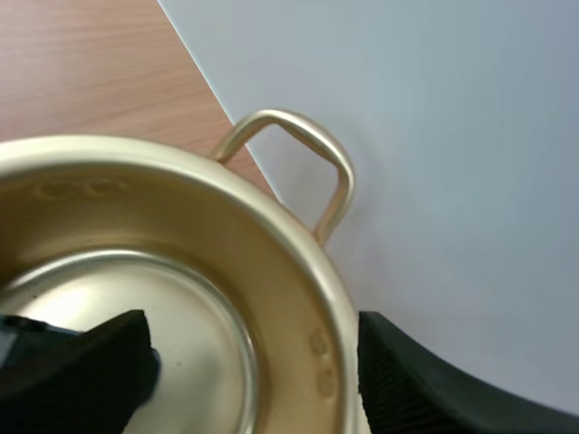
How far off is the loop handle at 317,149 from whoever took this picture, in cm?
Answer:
That's 14.3 cm.
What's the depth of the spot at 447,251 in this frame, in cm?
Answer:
14.8 cm from the camera.
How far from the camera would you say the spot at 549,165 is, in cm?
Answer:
It's 10.6 cm away.
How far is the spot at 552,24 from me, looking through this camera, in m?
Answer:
The spot at 552,24 sits about 0.092 m away.
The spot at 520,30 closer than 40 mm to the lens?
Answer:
no
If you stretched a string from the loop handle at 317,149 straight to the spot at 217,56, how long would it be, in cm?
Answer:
About 12.0 cm, straight-line.
